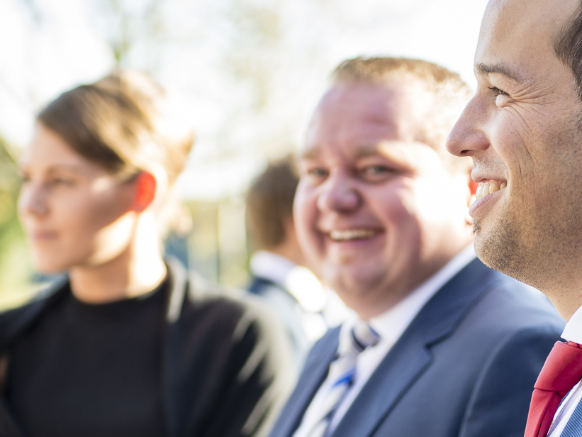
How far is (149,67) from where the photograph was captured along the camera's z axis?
1299cm

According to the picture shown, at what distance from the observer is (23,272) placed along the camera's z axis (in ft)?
87.4

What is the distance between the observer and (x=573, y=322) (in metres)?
1.81

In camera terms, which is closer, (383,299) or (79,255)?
(383,299)

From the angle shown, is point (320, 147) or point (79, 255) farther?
point (79, 255)

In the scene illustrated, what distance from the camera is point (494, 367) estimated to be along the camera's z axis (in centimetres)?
221

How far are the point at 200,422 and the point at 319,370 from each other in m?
0.64

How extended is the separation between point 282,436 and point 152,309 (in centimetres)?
93

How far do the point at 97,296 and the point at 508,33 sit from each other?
2.14m

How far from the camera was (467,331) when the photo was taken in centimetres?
243

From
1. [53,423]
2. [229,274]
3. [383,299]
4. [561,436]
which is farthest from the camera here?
[229,274]

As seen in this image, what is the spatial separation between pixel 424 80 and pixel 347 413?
943 millimetres

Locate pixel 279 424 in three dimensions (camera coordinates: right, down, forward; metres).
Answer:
(-0.03, 0.59, 2.92)

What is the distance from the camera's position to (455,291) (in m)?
2.60

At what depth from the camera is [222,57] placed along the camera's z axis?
1321cm

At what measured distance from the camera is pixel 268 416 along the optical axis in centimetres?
345

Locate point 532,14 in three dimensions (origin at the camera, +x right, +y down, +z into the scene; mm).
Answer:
(428, -358, 1865)

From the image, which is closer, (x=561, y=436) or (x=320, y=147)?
(x=561, y=436)

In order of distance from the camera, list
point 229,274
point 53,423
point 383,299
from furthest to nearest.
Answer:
point 229,274
point 53,423
point 383,299

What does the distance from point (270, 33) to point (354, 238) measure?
10789 mm

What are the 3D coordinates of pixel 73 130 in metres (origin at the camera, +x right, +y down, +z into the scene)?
(-0.72, -0.29, 3.49)

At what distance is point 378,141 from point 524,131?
3.12ft

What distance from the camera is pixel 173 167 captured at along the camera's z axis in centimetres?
370
